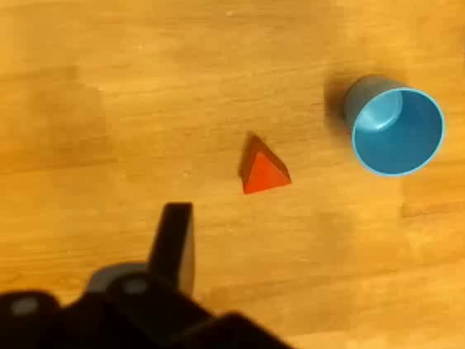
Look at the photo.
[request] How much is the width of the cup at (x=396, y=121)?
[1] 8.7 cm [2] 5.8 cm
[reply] 1
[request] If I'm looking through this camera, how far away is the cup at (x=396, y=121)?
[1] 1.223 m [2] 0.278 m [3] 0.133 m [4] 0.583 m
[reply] 4
